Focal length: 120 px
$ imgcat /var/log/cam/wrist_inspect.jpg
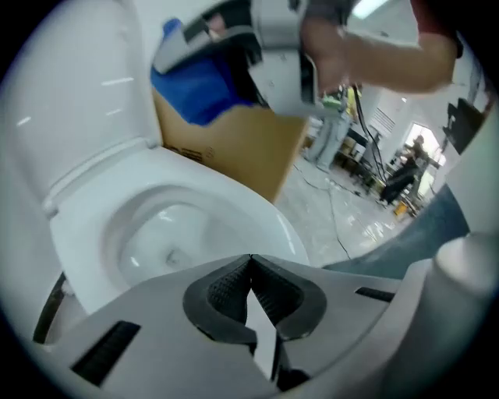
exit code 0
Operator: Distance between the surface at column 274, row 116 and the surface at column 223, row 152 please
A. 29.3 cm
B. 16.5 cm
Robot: B.
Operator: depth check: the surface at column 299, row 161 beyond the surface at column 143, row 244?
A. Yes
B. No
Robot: A.
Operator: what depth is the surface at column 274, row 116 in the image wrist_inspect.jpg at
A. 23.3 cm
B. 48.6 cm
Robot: A.
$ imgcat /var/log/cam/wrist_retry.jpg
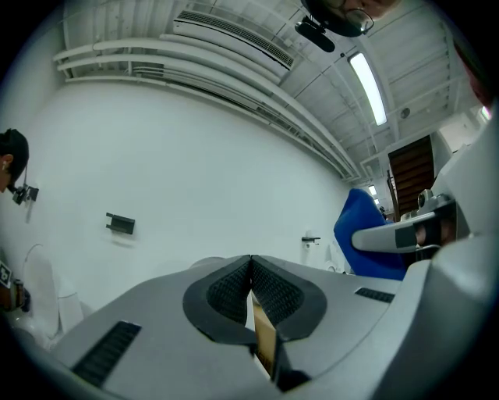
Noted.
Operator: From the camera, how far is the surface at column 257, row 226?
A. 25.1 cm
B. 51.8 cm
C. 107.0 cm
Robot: C.
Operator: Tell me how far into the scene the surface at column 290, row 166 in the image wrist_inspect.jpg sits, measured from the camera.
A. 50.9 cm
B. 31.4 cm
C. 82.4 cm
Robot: B.
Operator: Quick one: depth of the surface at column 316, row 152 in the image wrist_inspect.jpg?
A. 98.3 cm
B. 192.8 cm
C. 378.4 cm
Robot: B.
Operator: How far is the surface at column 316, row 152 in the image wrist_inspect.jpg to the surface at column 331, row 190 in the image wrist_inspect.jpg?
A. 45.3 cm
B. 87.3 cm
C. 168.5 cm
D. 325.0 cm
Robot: B.
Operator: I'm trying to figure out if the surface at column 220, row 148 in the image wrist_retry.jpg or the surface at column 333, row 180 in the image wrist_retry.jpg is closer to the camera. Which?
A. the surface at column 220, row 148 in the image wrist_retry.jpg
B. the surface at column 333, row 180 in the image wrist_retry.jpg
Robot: A.
